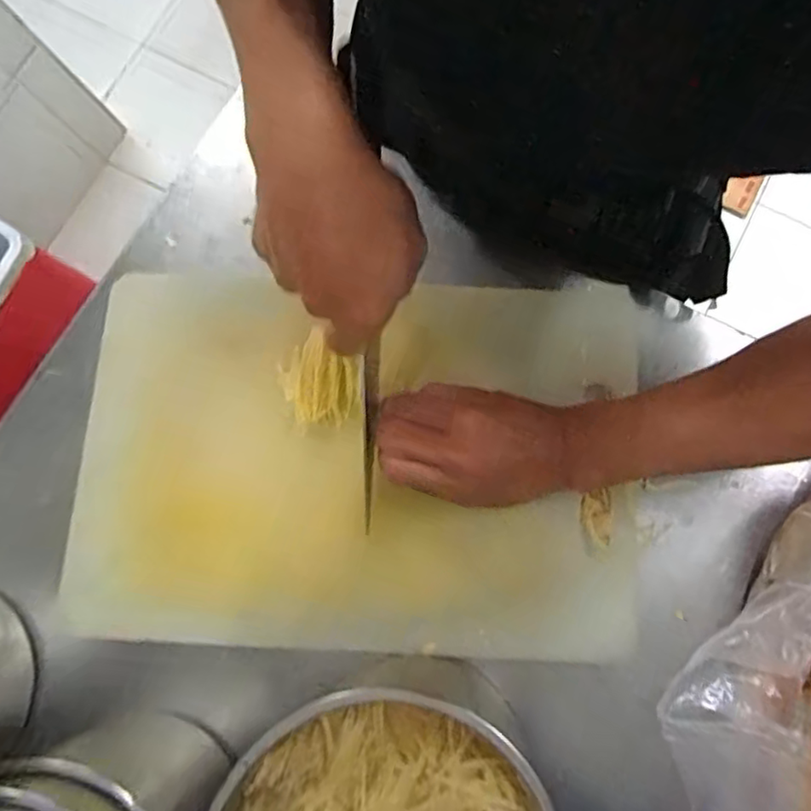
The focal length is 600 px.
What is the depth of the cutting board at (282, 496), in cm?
42.7
